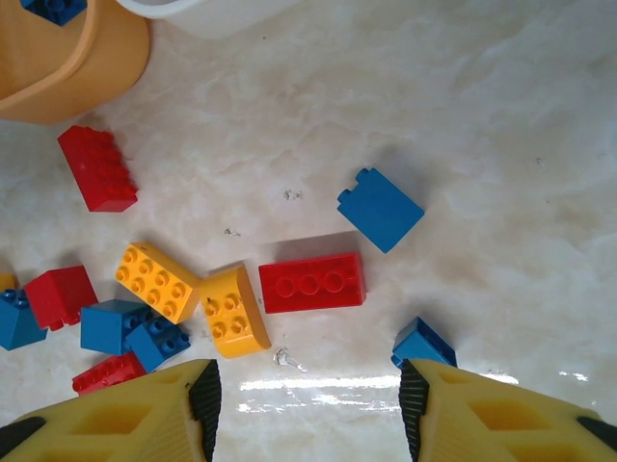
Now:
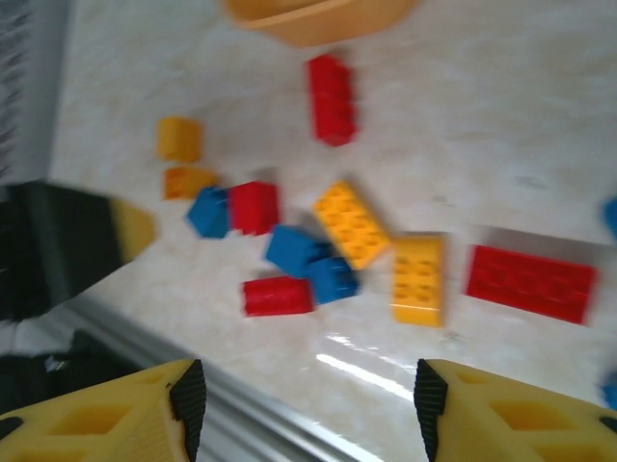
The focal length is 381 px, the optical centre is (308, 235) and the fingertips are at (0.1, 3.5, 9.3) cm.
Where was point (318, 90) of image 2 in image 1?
[75, 164]
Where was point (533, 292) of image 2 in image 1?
[317, 290]
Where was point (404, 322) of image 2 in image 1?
[236, 356]
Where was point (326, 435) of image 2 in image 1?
out of view
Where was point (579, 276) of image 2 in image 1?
[346, 264]
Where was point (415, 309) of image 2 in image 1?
[237, 341]
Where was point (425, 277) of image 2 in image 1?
[233, 310]
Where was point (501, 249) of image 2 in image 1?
[282, 262]
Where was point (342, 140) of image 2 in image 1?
[127, 202]
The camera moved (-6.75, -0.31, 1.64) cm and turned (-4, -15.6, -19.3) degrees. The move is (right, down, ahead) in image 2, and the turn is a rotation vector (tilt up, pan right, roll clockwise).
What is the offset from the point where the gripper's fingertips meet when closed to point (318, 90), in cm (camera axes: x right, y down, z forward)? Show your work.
Match in image 1: (75, 164)
Lens distortion: small
Without the rotation = (75, 164) rotated by (4, 15.6, 19.3) degrees = (231, 95)
Shift in x = 231 − 318 = -87 px
Pixels from centre = 231 − 308 = -77 px
Depth = (focal length × move right − pixels from centre × move ahead) ÷ shift = (381 × (-6.75) − (-77) × 1.64) ÷ (-87) = (-2571.75 − (-126.28)) ÷ (-87) = -2445.47 ÷ (-87) = 28.1 cm
Right of the camera = (x − centre x) × depth ÷ focal length = (318 − 308) × 28.1 ÷ 381 = 0.7 cm
Down from the camera = (y − centre y) × depth ÷ focal length = (90 − 235) × 28.1 ÷ 381 = -10.7 cm
From the fingertips = (right, down, depth) − fingertips = (0.7, -10.7, 28.1) − (0.1, 3.5, 9.3) = (0.6, -14.2, 18.8) cm
If I closed now, would that point be between the fingertips? no
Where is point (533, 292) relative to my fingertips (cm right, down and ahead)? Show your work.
Match in image 1: (317, 290)
Lens distortion: small
Without the rotation = (317, 290) rotated by (4, 15.6, 19.3) degrees = (406, 283)
Shift in x = 406 − 533 = -127 px
Pixels from centre = 406 − 308 = 98 px
Depth = (focal length × move right − pixels from centre × move ahead) ÷ shift = (381 × (-6.75) − 98 × 1.64) ÷ (-127) = (-2571.75 − 160.72) ÷ (-127) = -2732.47 ÷ (-127) = 21.5 cm
Right of the camera ≈ 12.9 cm
Down from the camera ≈ 3.3 cm
From the fingertips = (right, down, depth) − fingertips = (12.9, 3.3, 21.5) − (0.1, 3.5, 9.3) = (12.8, -0.2, 12.2) cm
If I closed now, would that point be between the fingertips? no
